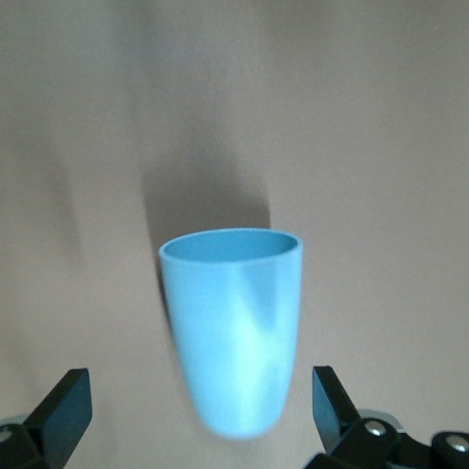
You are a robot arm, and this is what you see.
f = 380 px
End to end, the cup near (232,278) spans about 0.12 m.
